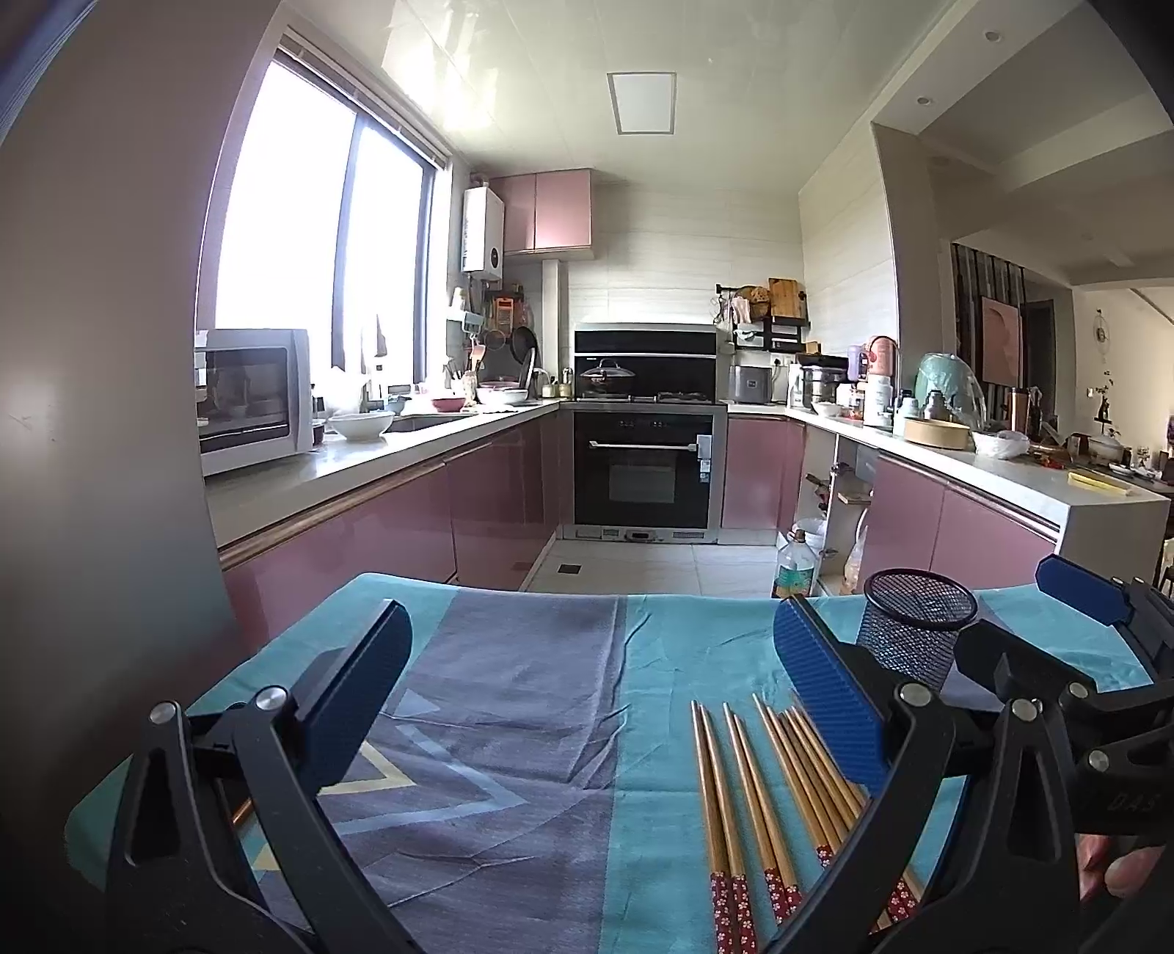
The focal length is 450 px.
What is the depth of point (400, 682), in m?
0.299
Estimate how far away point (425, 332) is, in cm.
228.0
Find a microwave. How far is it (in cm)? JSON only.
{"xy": [254, 409], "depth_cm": 63.3}
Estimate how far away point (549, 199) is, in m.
2.486
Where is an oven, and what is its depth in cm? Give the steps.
Position in the image: (650, 465)
Edge pixels: (574, 469), (723, 474)
Size in pixels = sqrt((723 - 574)**2 + (474 - 469)**2) = 149 px
Physical size ~ 83.4 cm
Depth = focal length * physical size / size in pixels = 450 * 83.4 / 149 = 251.9 cm
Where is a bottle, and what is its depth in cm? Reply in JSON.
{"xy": [797, 558], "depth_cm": 173.3}
